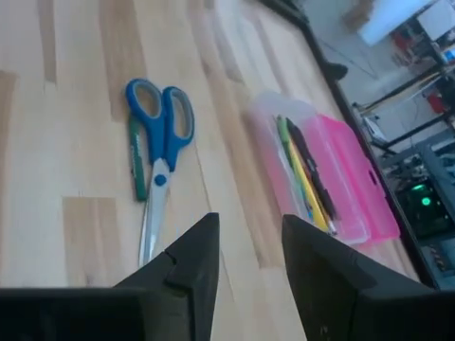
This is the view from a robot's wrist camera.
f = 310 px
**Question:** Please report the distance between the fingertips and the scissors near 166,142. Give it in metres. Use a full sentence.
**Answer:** The scissors near 166,142 is located 0.198 m from the end effector's fingertips.

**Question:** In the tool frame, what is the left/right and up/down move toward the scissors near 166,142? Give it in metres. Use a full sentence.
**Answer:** The sideways and vertical offset from the gripper's axis to the scissors near 166,142 is 0.064 m left and 0.020 m down.

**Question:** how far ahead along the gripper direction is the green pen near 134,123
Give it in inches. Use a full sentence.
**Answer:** Counting only the direction the gripper points, the green pen near 134,123 is ahead of the jaw tips by 7.3 in.

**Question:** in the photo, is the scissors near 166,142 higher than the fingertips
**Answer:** Yes.

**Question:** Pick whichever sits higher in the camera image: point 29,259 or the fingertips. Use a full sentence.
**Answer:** The fingertips are higher in the camera image.

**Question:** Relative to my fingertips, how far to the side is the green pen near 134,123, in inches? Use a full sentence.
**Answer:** Taken left-right from the claw, the green pen near 134,123 is located 3.6 in left.

